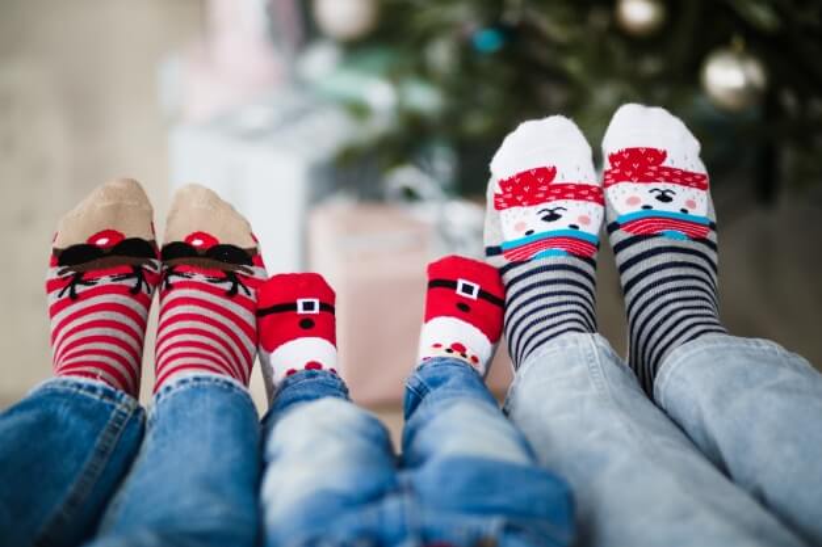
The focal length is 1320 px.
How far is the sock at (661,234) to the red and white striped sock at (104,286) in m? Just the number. 0.46
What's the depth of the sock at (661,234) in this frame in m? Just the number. 1.11
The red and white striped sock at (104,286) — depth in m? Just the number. 1.07
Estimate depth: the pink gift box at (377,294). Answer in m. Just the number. 1.59
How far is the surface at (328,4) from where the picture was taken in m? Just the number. 1.84
